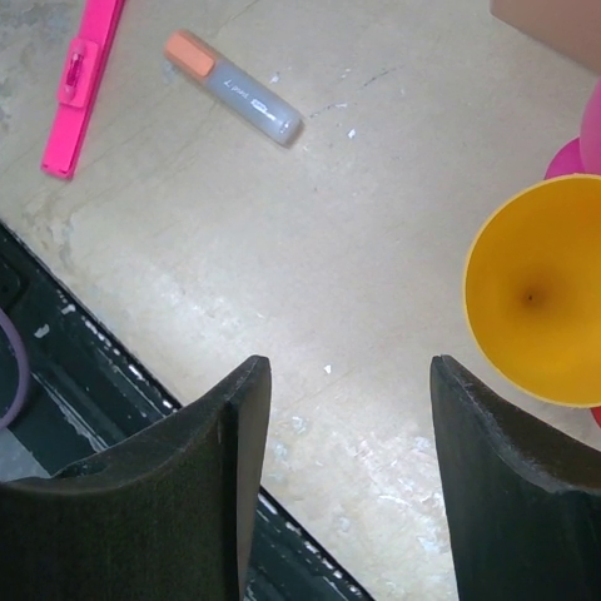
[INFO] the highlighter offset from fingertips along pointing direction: 0.295 m.
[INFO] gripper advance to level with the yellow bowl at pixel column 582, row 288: 0.097 m.
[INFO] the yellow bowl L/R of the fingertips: Right.
